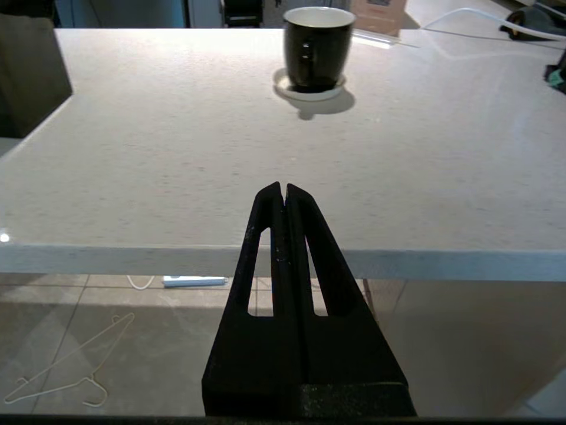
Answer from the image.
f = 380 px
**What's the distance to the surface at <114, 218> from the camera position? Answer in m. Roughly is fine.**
Depth: 0.34 m.

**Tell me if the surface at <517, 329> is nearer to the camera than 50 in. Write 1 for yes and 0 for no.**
1

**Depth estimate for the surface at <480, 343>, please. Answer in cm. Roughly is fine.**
I'd estimate 68 cm.

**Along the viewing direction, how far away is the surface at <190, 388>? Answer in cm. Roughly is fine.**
About 106 cm from the camera.

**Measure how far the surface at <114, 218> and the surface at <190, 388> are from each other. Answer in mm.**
The distance is about 877 mm.

